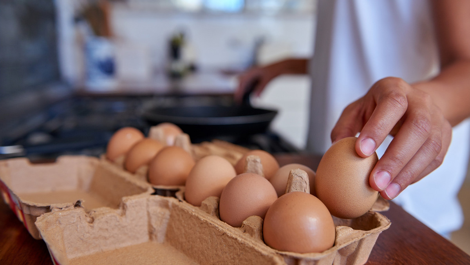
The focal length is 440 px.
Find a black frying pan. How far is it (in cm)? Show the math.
Position in the image: (215, 118)
Edge pixels: (143, 117), (272, 118)
Span in pixels = √((272 − 143)² + (118 − 117)²) = 129 px
True span ≈ 25.0 cm
Distance = focal length × true span ÷ span in pixels = 440 × 25.0 ÷ 129 = 85.3 cm
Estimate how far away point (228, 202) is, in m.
0.48
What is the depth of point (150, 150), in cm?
62.0
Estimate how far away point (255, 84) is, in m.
1.20
